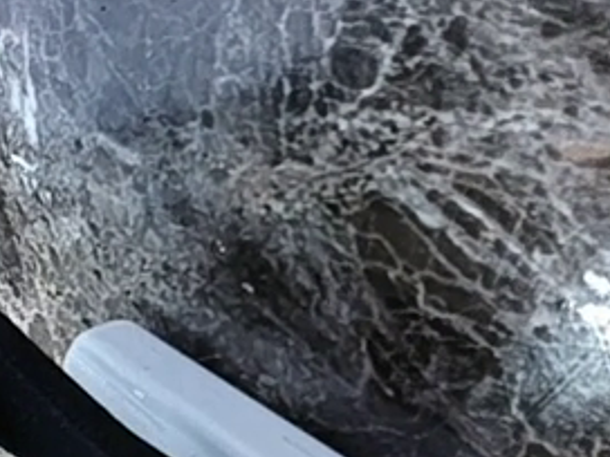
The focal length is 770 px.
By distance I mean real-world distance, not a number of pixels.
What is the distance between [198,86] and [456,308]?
0.182 feet

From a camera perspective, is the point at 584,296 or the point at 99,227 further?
the point at 99,227

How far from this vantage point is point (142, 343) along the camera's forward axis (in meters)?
0.138

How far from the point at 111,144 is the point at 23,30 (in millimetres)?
45

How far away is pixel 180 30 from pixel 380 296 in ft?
0.178

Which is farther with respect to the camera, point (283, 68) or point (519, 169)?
point (283, 68)

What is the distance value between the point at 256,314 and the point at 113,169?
4.7cm

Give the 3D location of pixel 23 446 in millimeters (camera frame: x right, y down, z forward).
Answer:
(-41, 32, 104)

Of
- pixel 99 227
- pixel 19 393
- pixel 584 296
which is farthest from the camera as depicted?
pixel 99 227

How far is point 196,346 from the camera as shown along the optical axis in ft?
0.460

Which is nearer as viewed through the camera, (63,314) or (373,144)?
(373,144)

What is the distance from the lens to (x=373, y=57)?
0.305 ft

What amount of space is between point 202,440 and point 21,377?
3.2 centimetres

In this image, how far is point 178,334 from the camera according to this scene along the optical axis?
0.144 m

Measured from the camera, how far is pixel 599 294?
0.077 metres

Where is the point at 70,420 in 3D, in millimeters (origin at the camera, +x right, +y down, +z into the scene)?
(-32, 26, 100)

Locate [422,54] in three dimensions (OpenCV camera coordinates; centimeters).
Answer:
(1.4, -2.0, 8.7)

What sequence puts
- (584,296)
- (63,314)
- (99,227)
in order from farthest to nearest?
1. (63,314)
2. (99,227)
3. (584,296)

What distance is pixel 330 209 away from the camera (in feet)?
0.344

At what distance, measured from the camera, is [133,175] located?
0.466ft

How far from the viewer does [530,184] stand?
0.081 meters

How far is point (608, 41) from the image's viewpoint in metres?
0.070

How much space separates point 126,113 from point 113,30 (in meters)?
0.016
